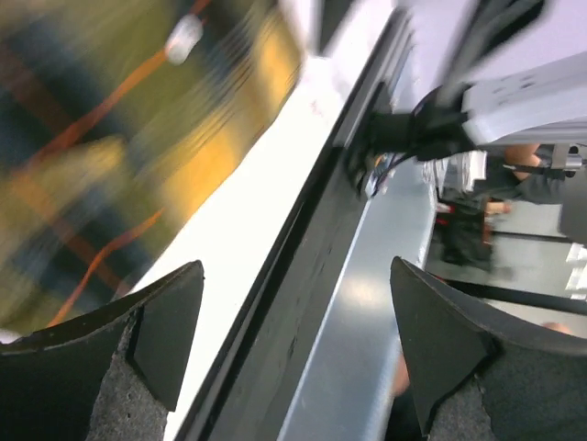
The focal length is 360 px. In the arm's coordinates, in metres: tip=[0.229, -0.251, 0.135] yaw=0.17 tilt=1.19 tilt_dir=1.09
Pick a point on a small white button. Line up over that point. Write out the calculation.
Small white button: at (186, 34)
Going straight down, the gripper lands at: (152, 251)
Offset right in the image ≈ 0.003 m
Offset up in the image ≈ 0.114 m
Image right, in the arm's axes = (cos(yaw), sin(yaw)) = (cos(0.17), sin(0.17)) = (0.986, 0.169)
Image up, in the arm's axes = (-sin(yaw), cos(yaw)) = (-0.169, 0.986)
Move = offset right × image right + offset up × image up = 0.003 × (0.986, 0.169) + 0.114 × (-0.169, 0.986) = (-0.016, 0.113) m
Target = tip + move = (0.229, -0.251) + (-0.016, 0.113) = (0.213, -0.138) m
Length of the move = √((-0.016)² + 0.113²) = 0.114 m
Lined up before moving (within 0.02 m)? 0.114 ≥ 0.02, so no
